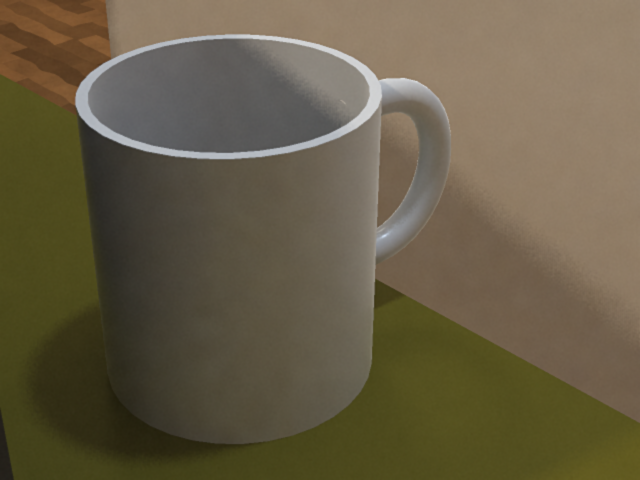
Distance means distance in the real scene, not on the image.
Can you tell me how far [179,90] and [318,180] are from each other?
7.4 centimetres

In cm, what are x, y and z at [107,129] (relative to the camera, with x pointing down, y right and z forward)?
(-2.6, -5.0, 25.8)

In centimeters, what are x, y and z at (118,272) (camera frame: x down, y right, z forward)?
(0.8, -5.1, 27.4)

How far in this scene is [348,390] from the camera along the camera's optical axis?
0.300 meters

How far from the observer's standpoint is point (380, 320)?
0.337 m

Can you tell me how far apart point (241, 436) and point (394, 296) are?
8.2 cm

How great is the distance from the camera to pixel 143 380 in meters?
0.288

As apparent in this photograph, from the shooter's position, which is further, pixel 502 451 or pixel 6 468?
pixel 502 451

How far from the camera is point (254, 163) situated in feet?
0.809

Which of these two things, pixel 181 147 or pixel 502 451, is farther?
pixel 181 147

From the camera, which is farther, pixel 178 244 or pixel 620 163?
pixel 620 163

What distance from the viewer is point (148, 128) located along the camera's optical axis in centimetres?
31.1

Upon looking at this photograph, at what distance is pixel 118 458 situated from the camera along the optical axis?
284 mm

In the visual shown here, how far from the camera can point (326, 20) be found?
663 millimetres

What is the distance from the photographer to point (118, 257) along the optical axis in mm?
272

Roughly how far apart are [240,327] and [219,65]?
3.28 inches

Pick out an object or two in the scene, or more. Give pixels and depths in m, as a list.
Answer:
- mug [244,235]: 0.256 m

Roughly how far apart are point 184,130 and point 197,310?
0.072 meters
